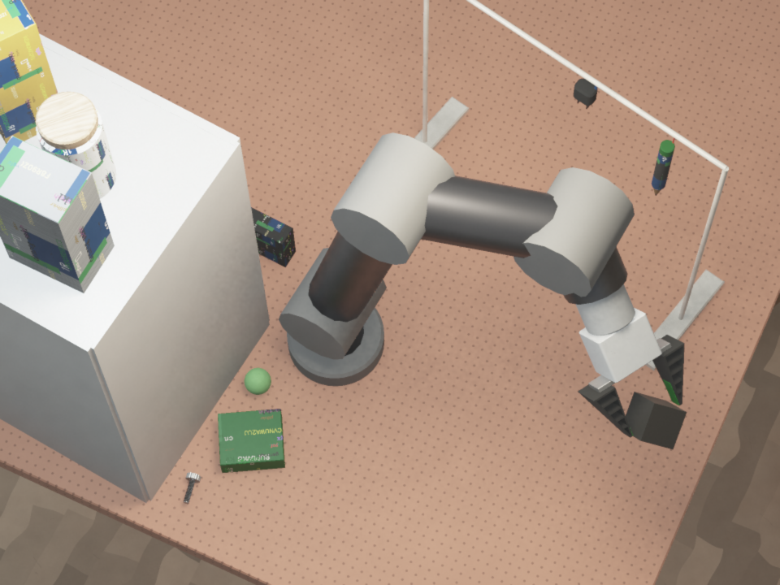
- Taking 3 feet as the threshold, is the bolt at (192, 480) beyond it from the camera? Answer yes or no.
- yes
- Estimate the distance that separates the cube at (655, 420) and the point at (214, 207). A rough figure will do. Say it as you would aloud.
- two feet
- Camera-to-point at (99, 62) range? A rough figure will do. Say it as you would aloud.
- nine feet
